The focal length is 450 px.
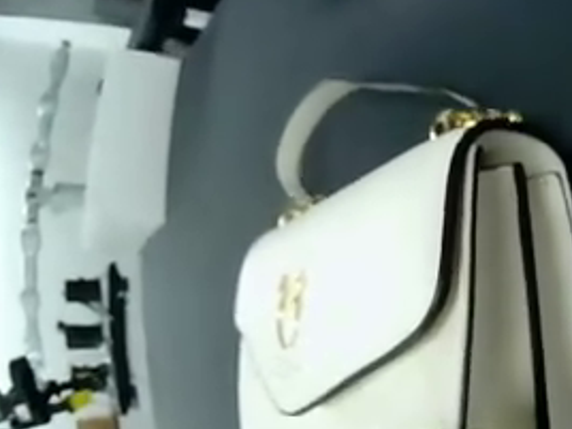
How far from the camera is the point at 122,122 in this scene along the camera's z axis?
0.754 meters

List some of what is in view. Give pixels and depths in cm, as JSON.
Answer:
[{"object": "strap", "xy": [308, 129], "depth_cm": 32.4}]

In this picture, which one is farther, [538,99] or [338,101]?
[338,101]

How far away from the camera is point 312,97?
12.54 inches

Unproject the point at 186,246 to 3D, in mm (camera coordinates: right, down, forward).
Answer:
(-138, 40, 614)

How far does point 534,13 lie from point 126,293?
2.112 m

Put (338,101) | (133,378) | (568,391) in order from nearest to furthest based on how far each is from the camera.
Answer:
(568,391)
(338,101)
(133,378)

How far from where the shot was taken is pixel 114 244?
0.940 metres

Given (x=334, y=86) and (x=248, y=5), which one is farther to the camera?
(x=248, y=5)

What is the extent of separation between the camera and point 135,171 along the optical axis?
0.754m

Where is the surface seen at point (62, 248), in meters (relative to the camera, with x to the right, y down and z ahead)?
(-1.400, 0.156, 2.548)

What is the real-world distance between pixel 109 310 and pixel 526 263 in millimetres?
2120

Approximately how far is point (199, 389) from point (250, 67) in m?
0.387

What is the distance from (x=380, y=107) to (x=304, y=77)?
0.367ft

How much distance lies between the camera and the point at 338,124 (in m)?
0.291

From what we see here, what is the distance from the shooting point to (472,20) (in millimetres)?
195

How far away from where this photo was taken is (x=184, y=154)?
678 mm

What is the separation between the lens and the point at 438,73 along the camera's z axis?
8.39 inches
